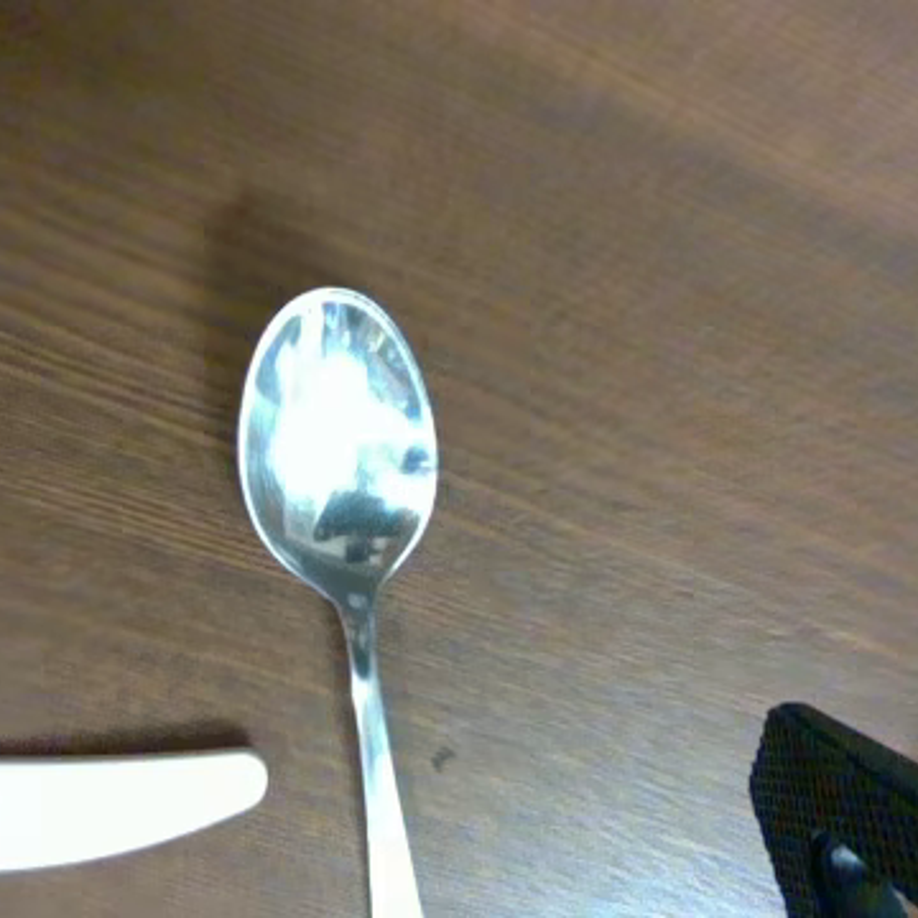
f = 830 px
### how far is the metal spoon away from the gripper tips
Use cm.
around 8.1 cm

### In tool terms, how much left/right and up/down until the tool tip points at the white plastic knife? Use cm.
6.4 cm left, then 7.4 cm down

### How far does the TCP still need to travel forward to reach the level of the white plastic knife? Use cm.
around 5.5 cm

